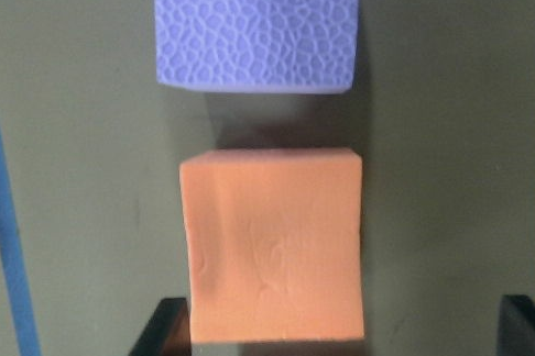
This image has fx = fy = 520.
Query: gripper-frame offset to the orange block at column 273, row 214?
Result: Left 2.2 centimeters, up 2.8 centimeters and forward 0.9 centimeters
Query: gap between jaw tips and the purple block at column 257, row 0?
Result: ~9.7 centimeters
